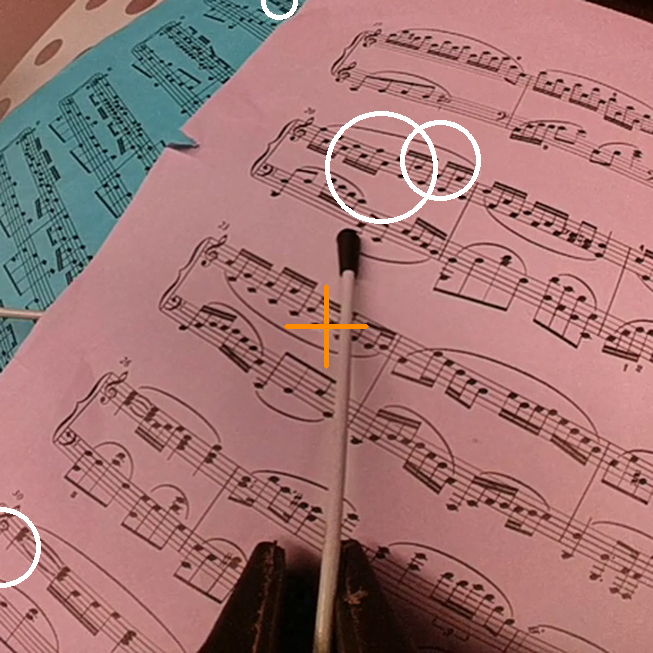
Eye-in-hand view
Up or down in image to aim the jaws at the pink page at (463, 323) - Up
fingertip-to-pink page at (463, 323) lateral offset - 3.5 cm to the right
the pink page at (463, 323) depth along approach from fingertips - 3.3 cm
